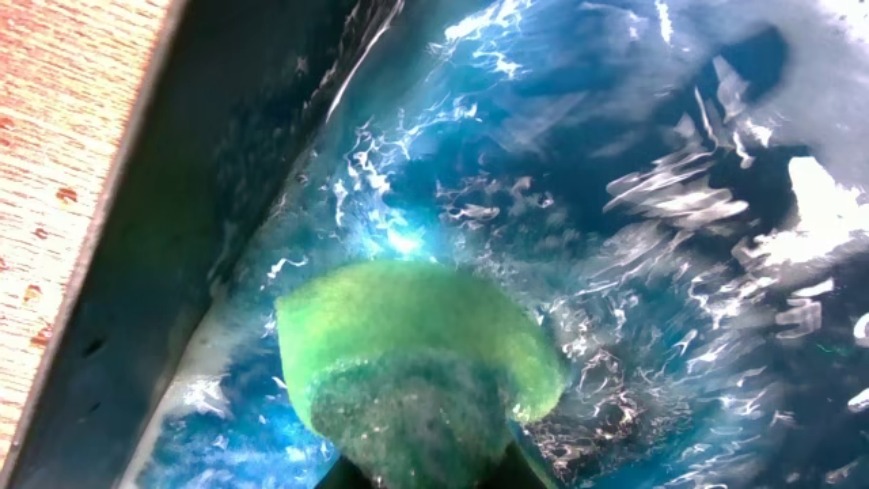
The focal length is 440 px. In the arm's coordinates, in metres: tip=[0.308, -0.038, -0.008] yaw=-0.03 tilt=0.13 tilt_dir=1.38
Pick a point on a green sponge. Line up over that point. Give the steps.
Green sponge: at (360, 330)
Where the gripper would land: (431, 394)
Offset right in the image ≈ -0.014 m
Offset up in the image ≈ 0.021 m
Image right, in the arm's axes = (cos(yaw), sin(yaw)) = (cos(-0.03), sin(-0.03)) = (1.000, -0.030)
Image up, in the arm's axes = (-sin(yaw), cos(yaw)) = (0.030, 1.000)
Move = offset right * image right + offset up * image up = -0.014 * (1.000, -0.030) + 0.021 * (0.030, 1.000) = (-0.013, 0.021) m
New position = tip + move = (0.308, -0.038) + (-0.013, 0.021) = (0.295, -0.017) m
Length of the move = sqrt((-0.013)^2 + 0.021^2) = 0.025 m
Lined up before the move (within 0.02 m)? 0.025 >= 0.02, so no
